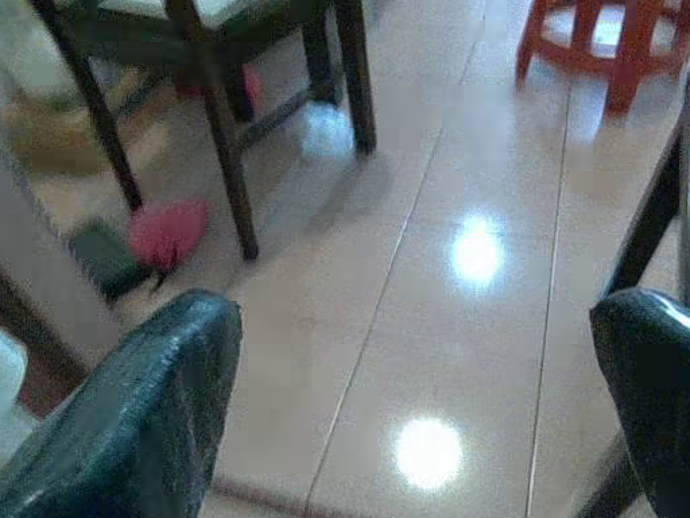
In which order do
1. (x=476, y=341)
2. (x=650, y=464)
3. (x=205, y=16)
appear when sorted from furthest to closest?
(x=476, y=341), (x=205, y=16), (x=650, y=464)

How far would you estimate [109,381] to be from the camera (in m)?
0.07

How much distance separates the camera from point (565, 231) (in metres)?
1.03

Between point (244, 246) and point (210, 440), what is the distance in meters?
0.97

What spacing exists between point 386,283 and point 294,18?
0.48 meters

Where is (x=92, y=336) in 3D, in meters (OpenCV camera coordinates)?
(-0.390, 0.121, 0.856)

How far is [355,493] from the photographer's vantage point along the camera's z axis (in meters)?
0.77

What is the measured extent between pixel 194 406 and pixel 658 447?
7.0 centimetres

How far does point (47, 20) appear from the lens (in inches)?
35.21

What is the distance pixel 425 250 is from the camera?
1.05m

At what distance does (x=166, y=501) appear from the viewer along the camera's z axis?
69mm

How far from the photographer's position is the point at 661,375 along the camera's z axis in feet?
0.25

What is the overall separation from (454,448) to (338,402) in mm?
196

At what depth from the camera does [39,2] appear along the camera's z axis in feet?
2.87

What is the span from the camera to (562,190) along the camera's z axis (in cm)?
111.0

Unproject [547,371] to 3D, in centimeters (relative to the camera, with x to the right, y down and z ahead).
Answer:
(32.2, 17.9, 83.5)

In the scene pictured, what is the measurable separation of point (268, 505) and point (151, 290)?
0.47 m

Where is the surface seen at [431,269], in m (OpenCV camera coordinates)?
(0.165, 0.020, 1.015)

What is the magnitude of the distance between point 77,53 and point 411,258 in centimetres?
67.6

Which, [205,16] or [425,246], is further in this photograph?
[425,246]

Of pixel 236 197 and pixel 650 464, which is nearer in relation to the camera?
pixel 650 464

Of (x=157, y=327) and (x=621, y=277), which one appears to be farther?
(x=621, y=277)

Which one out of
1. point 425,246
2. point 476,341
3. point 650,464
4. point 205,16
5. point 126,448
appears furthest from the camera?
point 425,246
